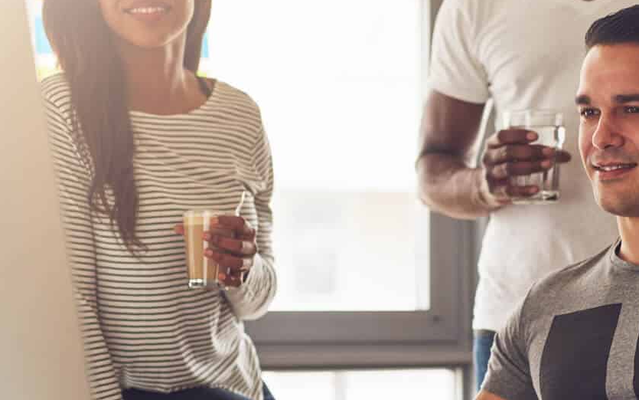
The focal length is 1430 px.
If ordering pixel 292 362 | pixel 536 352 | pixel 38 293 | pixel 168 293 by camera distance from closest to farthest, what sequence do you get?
1. pixel 38 293
2. pixel 536 352
3. pixel 168 293
4. pixel 292 362

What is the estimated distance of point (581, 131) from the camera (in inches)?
80.7

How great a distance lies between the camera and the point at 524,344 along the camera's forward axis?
6.34 ft

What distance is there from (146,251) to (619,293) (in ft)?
2.52

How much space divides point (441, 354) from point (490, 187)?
39.3 inches

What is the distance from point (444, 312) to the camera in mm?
3308

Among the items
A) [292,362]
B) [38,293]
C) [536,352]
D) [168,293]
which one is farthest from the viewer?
[292,362]

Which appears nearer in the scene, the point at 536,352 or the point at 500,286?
the point at 536,352

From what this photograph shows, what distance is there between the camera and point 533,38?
262 centimetres

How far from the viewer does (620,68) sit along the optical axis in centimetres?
190

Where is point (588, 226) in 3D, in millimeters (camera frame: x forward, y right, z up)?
(2499, 475, -47)

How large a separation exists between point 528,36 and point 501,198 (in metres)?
0.39

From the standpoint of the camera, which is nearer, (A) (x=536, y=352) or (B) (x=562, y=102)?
(A) (x=536, y=352)

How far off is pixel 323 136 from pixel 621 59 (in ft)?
4.90

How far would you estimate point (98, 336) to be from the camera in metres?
2.18

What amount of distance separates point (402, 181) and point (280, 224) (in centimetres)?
31

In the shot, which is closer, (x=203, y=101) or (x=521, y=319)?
(x=521, y=319)

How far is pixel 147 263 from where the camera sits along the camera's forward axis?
87.9 inches

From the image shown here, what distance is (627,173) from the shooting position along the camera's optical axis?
186 cm

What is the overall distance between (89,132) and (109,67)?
123 mm

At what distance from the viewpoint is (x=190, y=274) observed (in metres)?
2.18

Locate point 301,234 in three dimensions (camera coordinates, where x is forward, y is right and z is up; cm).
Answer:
(331, -4, -8)

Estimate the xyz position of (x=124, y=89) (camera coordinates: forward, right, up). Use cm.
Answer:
(236, -31, 18)
